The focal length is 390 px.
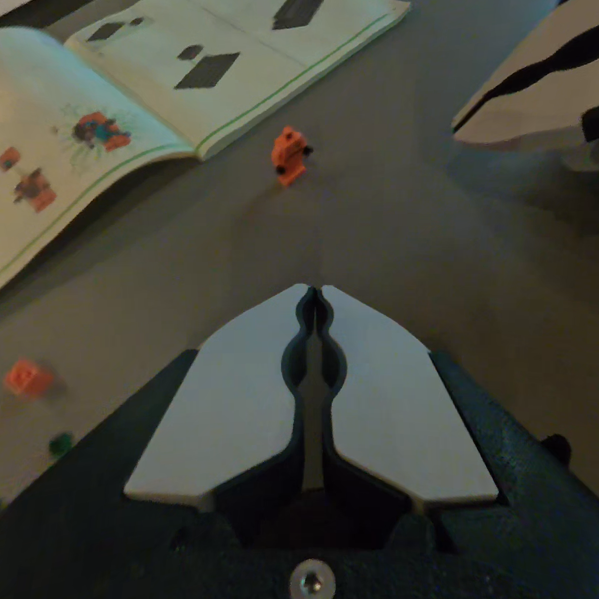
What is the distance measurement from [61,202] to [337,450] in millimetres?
220

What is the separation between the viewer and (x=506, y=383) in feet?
0.561

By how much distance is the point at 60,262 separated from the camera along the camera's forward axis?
0.760 feet

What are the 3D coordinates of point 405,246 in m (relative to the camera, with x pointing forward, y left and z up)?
(0.210, -0.058, 0.028)

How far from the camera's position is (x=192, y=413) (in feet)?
0.256

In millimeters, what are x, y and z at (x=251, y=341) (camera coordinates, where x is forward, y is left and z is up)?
(99, 12, -11)

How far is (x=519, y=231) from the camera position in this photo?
206 mm

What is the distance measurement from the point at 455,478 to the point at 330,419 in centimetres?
2.5

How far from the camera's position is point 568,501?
0.195 ft

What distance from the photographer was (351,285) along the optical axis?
20.3 cm

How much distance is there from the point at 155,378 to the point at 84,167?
0.618ft

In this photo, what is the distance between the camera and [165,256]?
0.225 m

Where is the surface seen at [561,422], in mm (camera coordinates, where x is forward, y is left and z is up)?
(161, -114, -54)

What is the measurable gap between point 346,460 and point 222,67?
0.300m

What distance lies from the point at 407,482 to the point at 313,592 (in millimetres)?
23

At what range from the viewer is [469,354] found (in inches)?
7.06

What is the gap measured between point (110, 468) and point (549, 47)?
207 mm

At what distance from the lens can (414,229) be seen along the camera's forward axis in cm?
21.4
